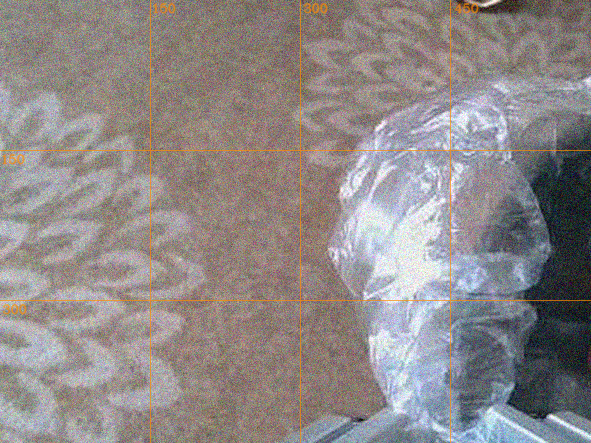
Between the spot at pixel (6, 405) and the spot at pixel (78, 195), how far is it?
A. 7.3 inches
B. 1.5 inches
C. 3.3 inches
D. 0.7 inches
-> A.
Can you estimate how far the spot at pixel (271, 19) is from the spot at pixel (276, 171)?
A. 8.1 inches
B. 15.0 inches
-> A.
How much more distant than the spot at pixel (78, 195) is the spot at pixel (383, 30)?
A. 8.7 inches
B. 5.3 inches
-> B.
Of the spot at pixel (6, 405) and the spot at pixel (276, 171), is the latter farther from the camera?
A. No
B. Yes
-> B.
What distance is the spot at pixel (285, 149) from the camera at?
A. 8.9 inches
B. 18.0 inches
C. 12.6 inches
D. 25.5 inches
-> D.
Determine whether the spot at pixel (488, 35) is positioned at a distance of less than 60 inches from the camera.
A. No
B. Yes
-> B.
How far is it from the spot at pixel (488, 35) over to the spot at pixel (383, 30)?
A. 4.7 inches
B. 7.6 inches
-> A.
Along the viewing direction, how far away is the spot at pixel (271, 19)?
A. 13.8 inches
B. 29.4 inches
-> B.
